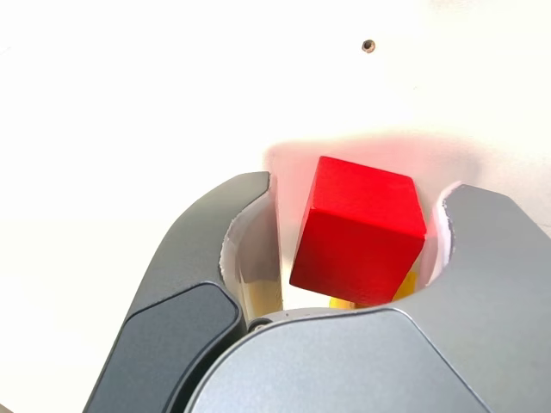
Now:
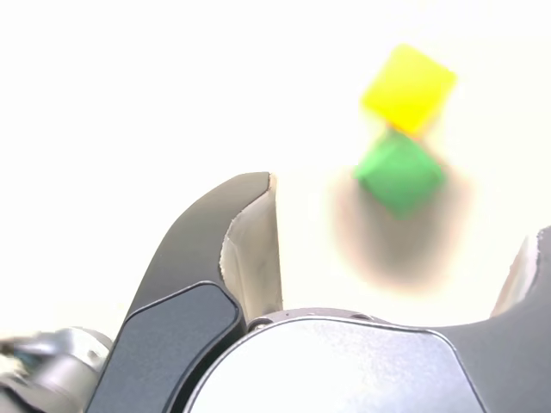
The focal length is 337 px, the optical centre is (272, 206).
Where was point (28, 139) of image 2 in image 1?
[28, 336]
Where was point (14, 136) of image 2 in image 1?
[15, 334]
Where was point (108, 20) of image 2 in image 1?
[43, 253]
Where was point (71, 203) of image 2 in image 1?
[89, 373]
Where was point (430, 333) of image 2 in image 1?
on the gripper
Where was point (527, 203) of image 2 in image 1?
out of view
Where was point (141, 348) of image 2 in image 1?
on the gripper
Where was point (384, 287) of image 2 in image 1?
out of view
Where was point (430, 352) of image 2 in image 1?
on the gripper
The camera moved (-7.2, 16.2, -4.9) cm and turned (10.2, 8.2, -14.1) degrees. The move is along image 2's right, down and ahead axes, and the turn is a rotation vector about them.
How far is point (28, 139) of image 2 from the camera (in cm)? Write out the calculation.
Match in image 1: (28, 336)
Lens distortion: small
Without the rotation = (28, 336) rotated by (-10.2, -8.2, 14.1) degrees = (-119, 347)
Parallax in y = 347 - 139 = 208 px
Pixels from centre = 347 - 206 = 141 px
Depth = (focal length * move down - pixels from centre * move ahead) / parallax = (337 * 16.2 - 141 * (-4.9)) / 208 = (5459.4 - (-690.9)) / 208 = 6150.3 / 208 = 29.6 cm
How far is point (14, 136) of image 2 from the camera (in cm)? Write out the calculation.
Match in image 1: (15, 334)
Lens distortion: small
Without the rotation = (15, 334) rotated by (-10.2, -8.2, 14.1) degrees = (-136, 341)
Parallax in y = 341 - 136 = 205 px
Pixels from centre = 341 - 206 = 135 px
Depth = (focal length * move down - pixels from centre * move ahead) / parallax = (337 * 16.2 - 135 * (-4.9)) / 205 = (5459.4 - (-661.5)) / 205 = 6120.9 / 205 = 29.9 cm
